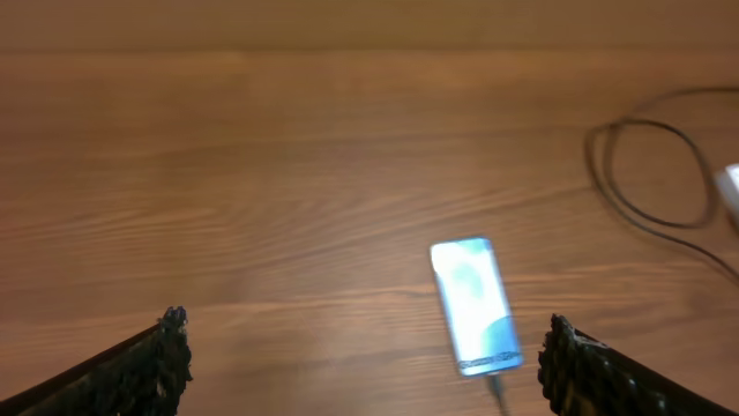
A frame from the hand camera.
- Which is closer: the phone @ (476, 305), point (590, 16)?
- The phone @ (476, 305).
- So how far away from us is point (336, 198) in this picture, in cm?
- 49.2 cm.
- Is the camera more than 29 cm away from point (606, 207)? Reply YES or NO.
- YES.
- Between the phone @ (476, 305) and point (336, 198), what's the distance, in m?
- 0.220 m.
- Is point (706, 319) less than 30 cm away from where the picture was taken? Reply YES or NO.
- NO.
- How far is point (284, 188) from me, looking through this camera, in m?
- 0.489 m.
